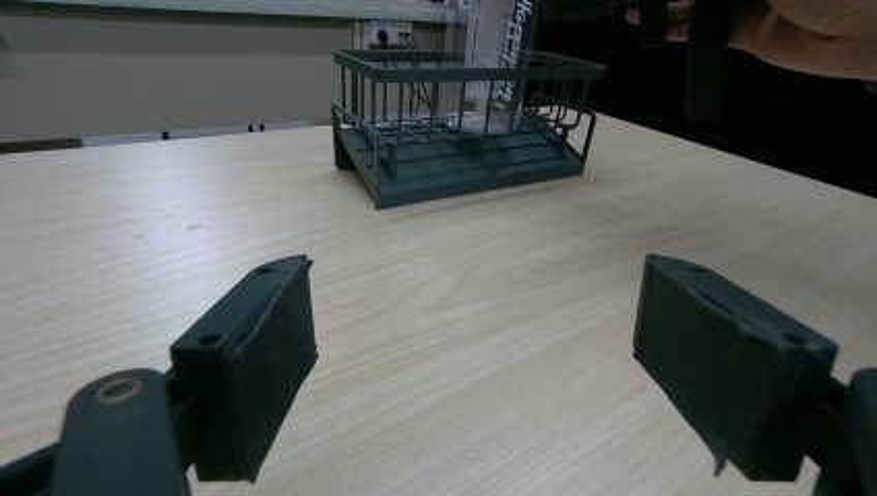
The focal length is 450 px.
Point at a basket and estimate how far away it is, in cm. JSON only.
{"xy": [420, 160], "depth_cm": 38.3}
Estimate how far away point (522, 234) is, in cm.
33.0
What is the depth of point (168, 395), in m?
0.061
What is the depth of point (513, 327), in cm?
23.8
